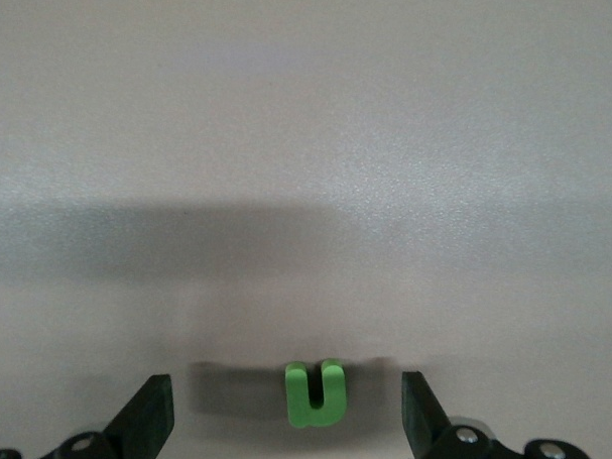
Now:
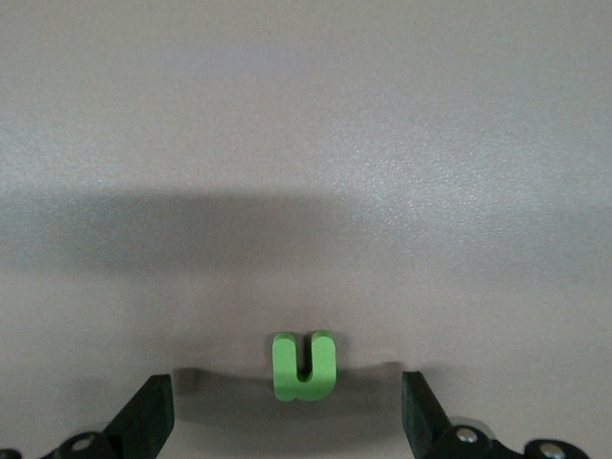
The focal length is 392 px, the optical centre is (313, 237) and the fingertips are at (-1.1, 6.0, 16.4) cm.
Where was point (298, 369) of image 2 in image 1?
[310, 395]
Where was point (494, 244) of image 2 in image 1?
[489, 240]
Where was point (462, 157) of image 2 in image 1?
[455, 158]
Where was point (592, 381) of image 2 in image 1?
[589, 374]
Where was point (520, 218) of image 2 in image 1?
[515, 213]
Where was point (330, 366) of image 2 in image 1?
[340, 392]
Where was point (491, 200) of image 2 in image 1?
[486, 197]
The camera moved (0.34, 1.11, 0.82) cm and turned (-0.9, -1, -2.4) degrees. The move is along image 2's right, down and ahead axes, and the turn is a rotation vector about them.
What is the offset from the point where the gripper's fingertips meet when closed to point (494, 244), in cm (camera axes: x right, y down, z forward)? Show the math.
In image 1: (489, 240)
Lens distortion: small
Corrected for the turn = (489, 240) rotated by (0.9, 1, 2.4) degrees = (497, 241)
Parallax in x = 497 - 494 = 3 px, too small to triangulate
Depth by eye ≈ 15.0 cm
Right of the camera = (x - centre x) × depth / focal length = (494 - 313) × 15.0 / 392 = 6.9 cm
Down from the camera = (y - centre y) × depth / focal length = (244 - 237) × 15.0 / 392 = 0.3 cm
From the fingertips = (right, down, depth) - fingertips = (6.9, 0.3, 15.0) - (-1.1, 6.0, 16.4) = (8.0, -5.7, -1.4) cm
Between the fingers? no
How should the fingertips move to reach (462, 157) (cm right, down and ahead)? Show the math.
In image 1: (455, 158)
Lens distortion: small
Corrected for the turn = (455, 158) rotated by (0.9, 1, 2.4) degrees = (467, 157)
Parallax in x = 467 - 462 = 5 px, too small to triangulate
Depth by eye ≈ 14.7 cm
Right of the camera = (x - centre x) × depth / focal length = (462 - 313) × 14.7 / 392 = 5.6 cm
Down from the camera = (y - centre y) × depth / focal length = (157 - 237) × 14.7 / 392 = -3.0 cm
From the fingertips = (right, down, depth) - fingertips = (5.6, -3.0, 14.7) - (-1.1, 6.0, 16.4) = (6.7, -9.0, -1.7) cm
Between the fingers? no
